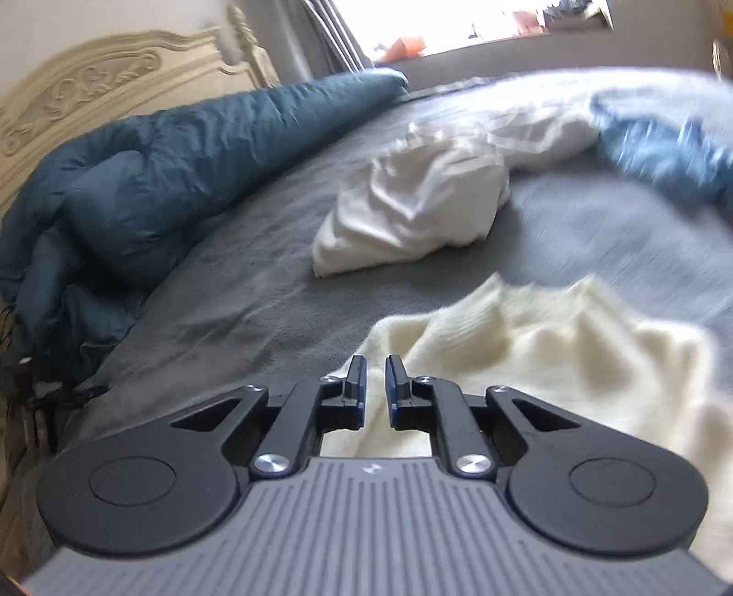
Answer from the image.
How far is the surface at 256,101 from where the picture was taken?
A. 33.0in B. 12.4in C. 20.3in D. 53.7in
A.
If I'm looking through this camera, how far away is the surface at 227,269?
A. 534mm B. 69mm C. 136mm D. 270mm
A.
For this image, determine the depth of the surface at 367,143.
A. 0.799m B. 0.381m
A.
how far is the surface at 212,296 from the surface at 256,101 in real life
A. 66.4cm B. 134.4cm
A.
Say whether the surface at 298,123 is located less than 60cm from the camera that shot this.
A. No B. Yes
A.
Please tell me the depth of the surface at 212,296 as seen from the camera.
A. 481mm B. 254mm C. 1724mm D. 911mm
A.
